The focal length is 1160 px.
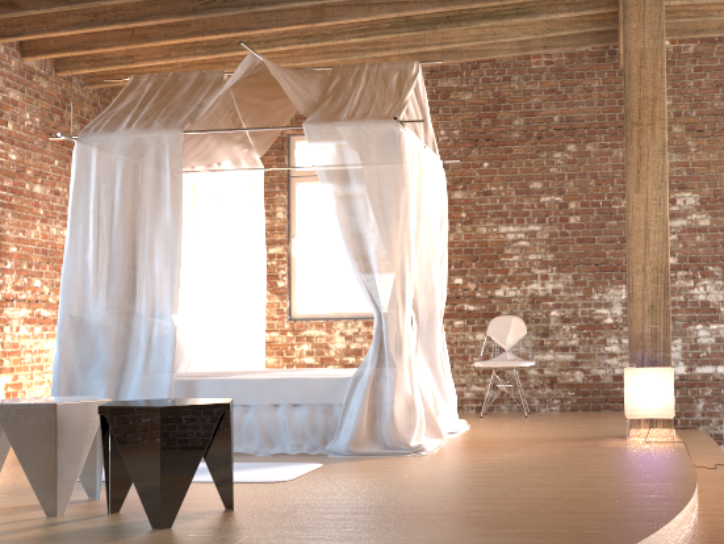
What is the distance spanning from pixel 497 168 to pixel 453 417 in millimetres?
3084

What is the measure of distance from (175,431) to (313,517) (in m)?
0.69

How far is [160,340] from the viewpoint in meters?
7.59

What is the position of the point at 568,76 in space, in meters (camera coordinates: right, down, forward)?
(1.91, -1.80, 10.67)

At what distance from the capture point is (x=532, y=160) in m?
10.7

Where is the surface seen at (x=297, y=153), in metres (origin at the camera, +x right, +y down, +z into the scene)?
(-0.62, -1.15, 11.29)

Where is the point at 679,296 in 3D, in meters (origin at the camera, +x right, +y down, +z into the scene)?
(2.88, 0.22, 10.36)

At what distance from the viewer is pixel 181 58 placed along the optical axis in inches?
400

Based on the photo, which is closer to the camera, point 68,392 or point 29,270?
point 68,392

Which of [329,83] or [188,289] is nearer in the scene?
[329,83]

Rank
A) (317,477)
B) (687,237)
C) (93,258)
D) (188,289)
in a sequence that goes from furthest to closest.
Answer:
(687,237) → (188,289) → (93,258) → (317,477)

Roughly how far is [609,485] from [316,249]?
19.6ft

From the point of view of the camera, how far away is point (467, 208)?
1081cm

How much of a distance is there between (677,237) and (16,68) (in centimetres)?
591

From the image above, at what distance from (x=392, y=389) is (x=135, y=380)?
1.69m

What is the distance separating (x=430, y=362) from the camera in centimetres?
873

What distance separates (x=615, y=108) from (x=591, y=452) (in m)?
4.45

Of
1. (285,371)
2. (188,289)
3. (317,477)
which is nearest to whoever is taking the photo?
(317,477)

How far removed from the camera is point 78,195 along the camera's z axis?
776cm

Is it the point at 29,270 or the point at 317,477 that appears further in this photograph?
the point at 29,270

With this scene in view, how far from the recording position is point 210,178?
9.54 metres

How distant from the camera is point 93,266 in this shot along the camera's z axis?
25.2 ft

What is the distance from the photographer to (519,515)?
15.6 feet
